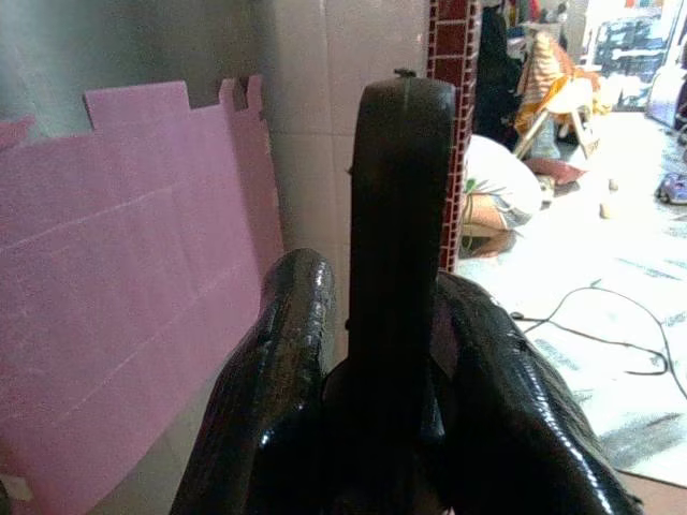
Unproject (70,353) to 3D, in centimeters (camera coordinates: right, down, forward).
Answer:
(-27.9, 10.0, 44.2)

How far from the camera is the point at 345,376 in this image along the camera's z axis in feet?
0.23

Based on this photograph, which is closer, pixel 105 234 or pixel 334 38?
pixel 105 234

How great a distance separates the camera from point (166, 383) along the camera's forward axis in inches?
22.77

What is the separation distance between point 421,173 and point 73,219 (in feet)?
1.54

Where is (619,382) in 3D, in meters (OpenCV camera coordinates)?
(0.789, 0.366, 1.245)

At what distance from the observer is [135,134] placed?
1.649ft

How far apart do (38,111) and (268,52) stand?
21.64 inches

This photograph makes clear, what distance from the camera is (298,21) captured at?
0.81m

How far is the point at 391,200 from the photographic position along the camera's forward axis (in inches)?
2.41

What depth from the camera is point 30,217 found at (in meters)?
0.39

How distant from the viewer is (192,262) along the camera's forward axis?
0.61 meters

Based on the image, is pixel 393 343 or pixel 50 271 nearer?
pixel 393 343

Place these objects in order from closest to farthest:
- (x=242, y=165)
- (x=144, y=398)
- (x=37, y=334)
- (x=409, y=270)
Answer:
(x=409, y=270) → (x=37, y=334) → (x=144, y=398) → (x=242, y=165)

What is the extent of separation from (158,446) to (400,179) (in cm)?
63.7

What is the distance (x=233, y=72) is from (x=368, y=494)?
0.72 m

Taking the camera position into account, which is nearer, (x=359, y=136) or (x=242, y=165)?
(x=359, y=136)

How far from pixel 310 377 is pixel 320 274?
29 mm

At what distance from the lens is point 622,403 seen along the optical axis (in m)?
1.18

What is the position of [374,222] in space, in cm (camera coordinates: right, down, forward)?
(0.4, -0.5, 6.2)

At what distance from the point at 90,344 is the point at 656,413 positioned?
1.33 meters

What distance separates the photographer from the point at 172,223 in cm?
56.8

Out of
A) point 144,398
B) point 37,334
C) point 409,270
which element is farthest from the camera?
point 144,398
